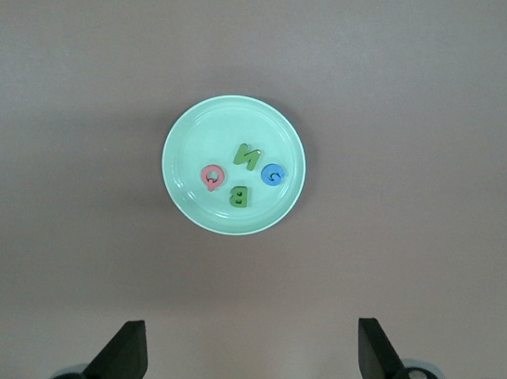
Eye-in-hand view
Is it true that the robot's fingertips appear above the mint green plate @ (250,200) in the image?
No.

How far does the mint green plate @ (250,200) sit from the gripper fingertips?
Roughly 37.5 centimetres.

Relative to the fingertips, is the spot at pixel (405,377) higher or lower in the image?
Lower.

